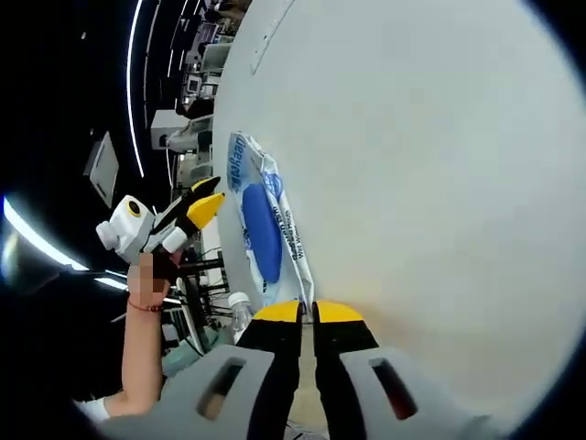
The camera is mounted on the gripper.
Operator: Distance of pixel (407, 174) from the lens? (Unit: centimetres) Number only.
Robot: 7.0
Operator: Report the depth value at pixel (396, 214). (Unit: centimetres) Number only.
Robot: 7.6
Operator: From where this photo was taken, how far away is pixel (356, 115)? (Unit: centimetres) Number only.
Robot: 8.9
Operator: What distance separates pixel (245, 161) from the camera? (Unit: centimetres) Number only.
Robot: 20.7
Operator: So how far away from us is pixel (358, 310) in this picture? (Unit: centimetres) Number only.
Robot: 9.6
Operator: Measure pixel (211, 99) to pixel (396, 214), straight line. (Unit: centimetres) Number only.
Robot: 313.1
